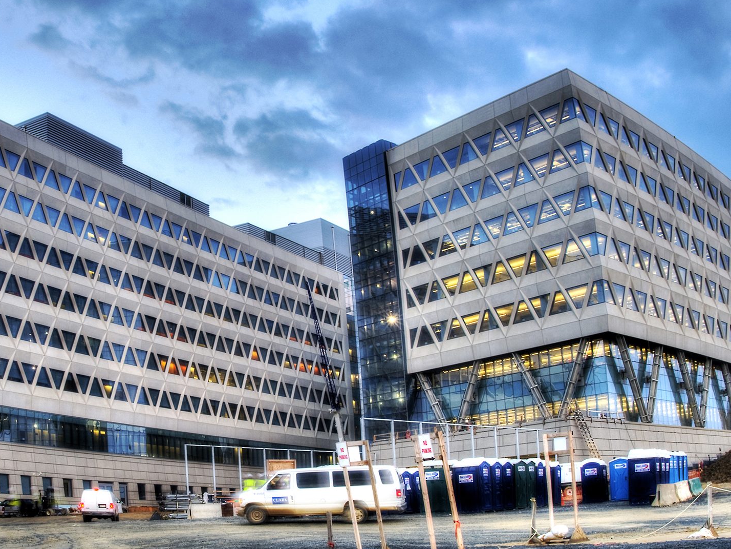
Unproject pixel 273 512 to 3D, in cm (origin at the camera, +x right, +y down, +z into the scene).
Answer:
(-364, 935, 3516)

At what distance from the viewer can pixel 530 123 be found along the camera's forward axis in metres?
73.7

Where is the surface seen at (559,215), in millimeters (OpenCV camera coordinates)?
(15174, -4656, 70462)

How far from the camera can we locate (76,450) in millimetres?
69815

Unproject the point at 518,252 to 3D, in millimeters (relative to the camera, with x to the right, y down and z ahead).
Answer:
(12330, -1739, 72529)

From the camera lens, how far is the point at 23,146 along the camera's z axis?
7087cm

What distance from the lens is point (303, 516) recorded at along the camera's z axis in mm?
35219

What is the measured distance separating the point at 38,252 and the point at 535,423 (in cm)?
4105

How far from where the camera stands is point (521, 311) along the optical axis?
72.2 metres

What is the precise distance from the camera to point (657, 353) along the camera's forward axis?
74132mm

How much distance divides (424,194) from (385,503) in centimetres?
4896

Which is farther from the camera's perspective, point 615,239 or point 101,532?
point 615,239

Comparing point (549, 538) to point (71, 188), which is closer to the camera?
point (549, 538)

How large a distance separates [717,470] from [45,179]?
54.4 metres

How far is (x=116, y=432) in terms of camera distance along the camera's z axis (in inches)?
2930

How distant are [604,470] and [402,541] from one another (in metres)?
24.1

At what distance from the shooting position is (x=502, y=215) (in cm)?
7392

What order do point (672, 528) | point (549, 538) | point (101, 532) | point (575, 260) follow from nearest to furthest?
point (549, 538) < point (672, 528) < point (101, 532) < point (575, 260)

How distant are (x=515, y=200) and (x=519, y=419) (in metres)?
17.6

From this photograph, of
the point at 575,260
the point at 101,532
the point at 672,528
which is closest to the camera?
the point at 672,528

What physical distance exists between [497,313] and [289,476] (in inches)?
1622

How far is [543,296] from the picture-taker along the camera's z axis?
70968mm

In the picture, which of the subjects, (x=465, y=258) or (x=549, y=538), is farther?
(x=465, y=258)
